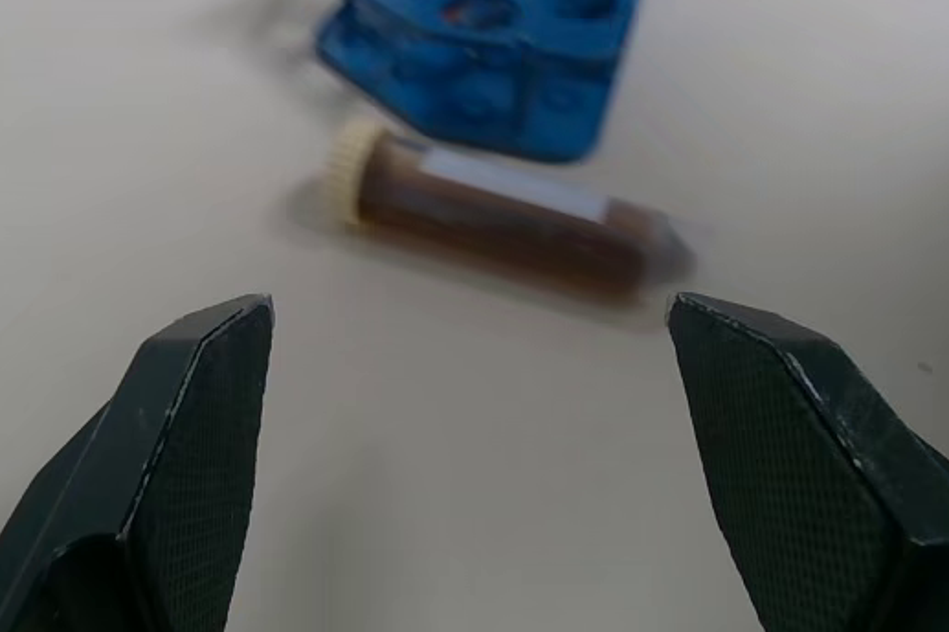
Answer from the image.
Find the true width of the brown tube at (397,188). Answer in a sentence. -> It measures about 3.0 cm.
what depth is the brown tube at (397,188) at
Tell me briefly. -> About 22.9 cm from the camera.
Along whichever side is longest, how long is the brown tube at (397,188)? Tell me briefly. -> Best guess, 11.3 cm.
